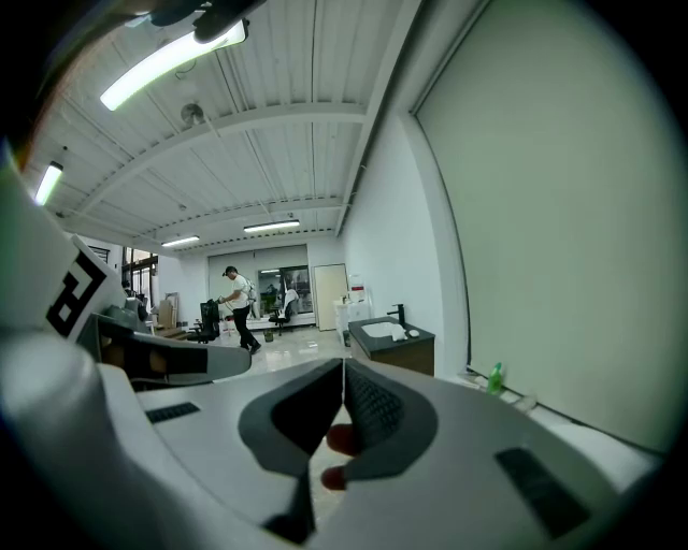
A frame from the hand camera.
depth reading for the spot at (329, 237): 4.4 m
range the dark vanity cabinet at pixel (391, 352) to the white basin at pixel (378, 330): 0.6 m
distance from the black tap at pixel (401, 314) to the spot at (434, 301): 0.4 m
